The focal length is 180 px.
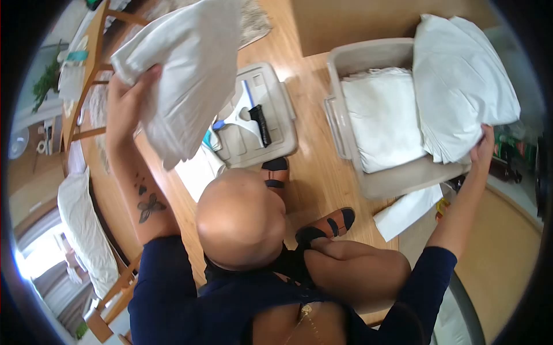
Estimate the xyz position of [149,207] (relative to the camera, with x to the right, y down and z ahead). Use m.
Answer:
(-0.200, 0.047, 0.221)

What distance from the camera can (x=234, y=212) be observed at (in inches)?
8.06

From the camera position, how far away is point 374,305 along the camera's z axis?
0.765 feet

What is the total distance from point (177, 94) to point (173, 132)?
6.9cm

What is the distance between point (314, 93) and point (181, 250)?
1.811 feet

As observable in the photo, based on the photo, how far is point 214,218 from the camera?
0.680 ft

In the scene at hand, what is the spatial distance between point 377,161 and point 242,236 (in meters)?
0.365

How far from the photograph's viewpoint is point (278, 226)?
267 mm

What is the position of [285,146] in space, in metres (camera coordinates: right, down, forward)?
(0.024, -0.095, 0.545)

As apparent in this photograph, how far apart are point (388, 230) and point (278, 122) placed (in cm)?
56.7

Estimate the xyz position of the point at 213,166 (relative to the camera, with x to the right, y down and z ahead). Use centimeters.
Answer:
(-21.6, -3.6, 56.5)

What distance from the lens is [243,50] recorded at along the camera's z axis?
0.489m

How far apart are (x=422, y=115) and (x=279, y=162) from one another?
0.462m

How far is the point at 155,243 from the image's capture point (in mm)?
240

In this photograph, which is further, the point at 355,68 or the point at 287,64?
the point at 287,64

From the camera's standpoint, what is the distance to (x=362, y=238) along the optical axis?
0.639 meters

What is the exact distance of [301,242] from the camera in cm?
57.5

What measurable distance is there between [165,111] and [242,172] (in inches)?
5.75

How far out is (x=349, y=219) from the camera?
23.17 inches
